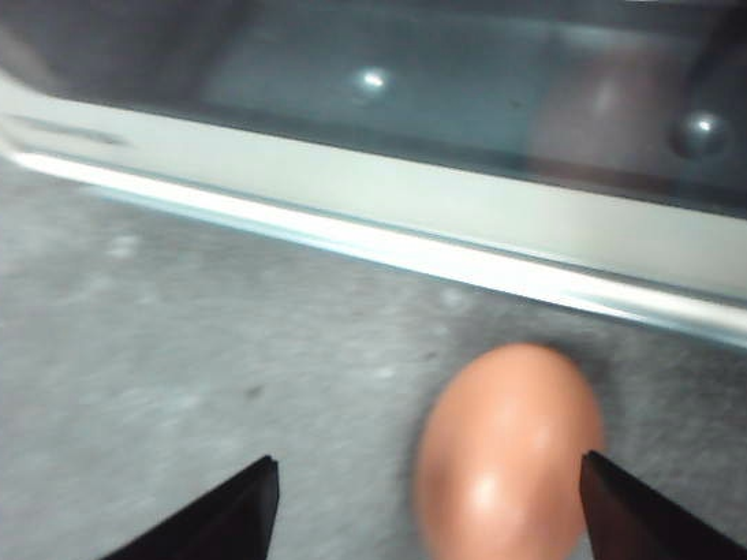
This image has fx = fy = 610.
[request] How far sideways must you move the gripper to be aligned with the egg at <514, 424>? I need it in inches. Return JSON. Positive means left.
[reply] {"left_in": -0.7}
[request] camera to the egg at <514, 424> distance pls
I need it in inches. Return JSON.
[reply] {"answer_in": 5.5}
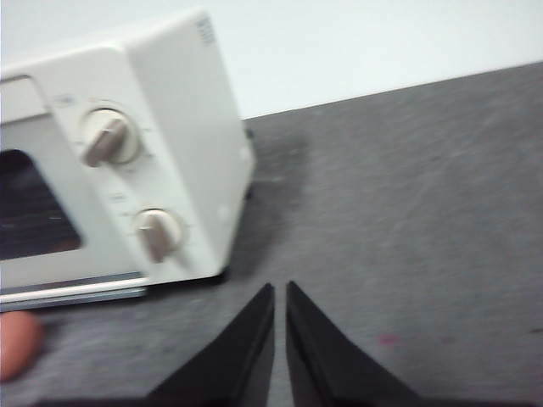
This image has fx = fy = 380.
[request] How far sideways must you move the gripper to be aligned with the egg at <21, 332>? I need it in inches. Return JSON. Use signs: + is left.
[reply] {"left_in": 7.9}
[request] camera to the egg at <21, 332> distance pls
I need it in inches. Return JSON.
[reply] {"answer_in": 11.7}
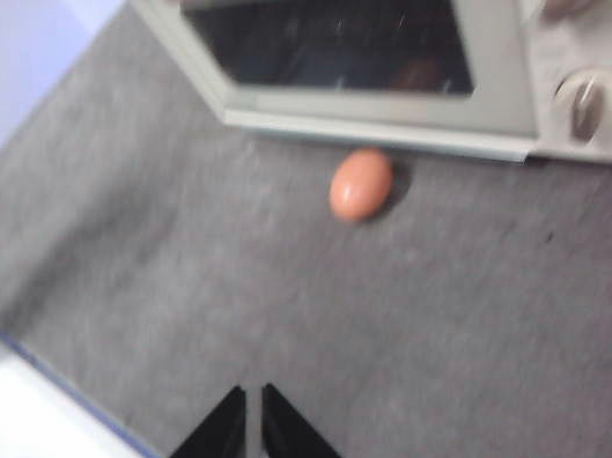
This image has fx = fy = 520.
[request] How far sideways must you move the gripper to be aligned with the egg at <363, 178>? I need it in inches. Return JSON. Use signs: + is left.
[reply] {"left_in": -3.3}
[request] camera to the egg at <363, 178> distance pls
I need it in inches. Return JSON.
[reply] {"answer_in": 15.2}
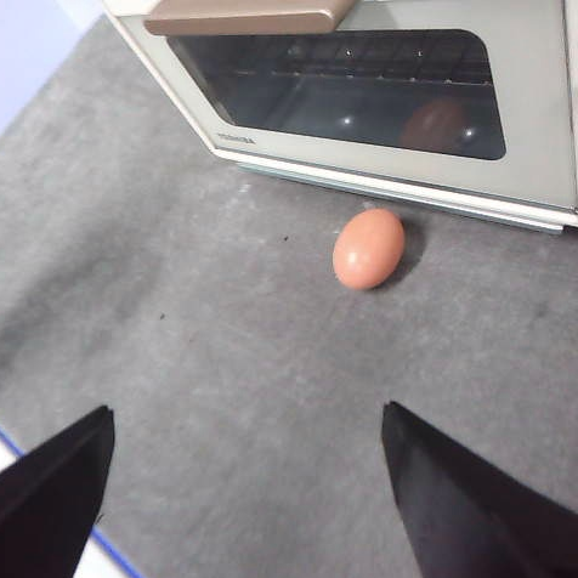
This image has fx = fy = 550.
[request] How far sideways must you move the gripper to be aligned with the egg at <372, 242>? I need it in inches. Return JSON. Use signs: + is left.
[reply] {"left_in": -3.2}
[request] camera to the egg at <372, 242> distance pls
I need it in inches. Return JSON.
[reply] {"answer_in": 13.9}
